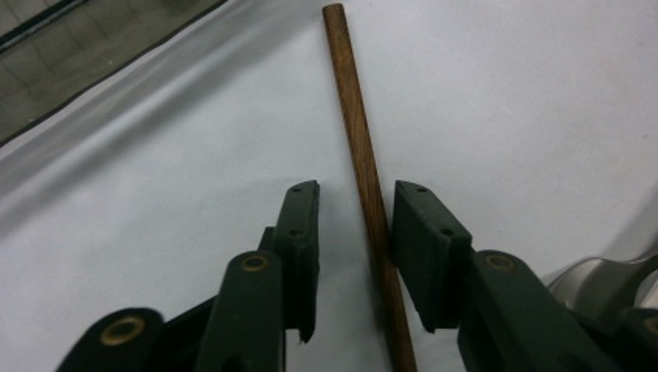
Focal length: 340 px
(1) How much distance lies between the chopstick @ [357, 130] and the spot at [157, 118], point to point? Reply in plain English.
Solution: Approximately 66 mm.
(2) Along the viewing direction, how far away is the spot at [261, 180]? Reply in plain English.
Solution: Its depth is about 110 mm.
(3) What's the 3D distance the spot at [261, 180] to the spot at [328, 56]? Reply in plain English.
Solution: approx 47 mm
(4) What's the depth to the spot at [157, 118]? Reply in plain English.
Solution: Roughly 110 mm.
(5) Work out how far the chopstick @ [357, 130] is from the camera's viewpoint. Reply in plain English.
Solution: Estimated at 110 mm.
(6) How far into the scene is the spot at [328, 56], counting from the camera? Reply in plain English.
Solution: Estimated at 112 mm.
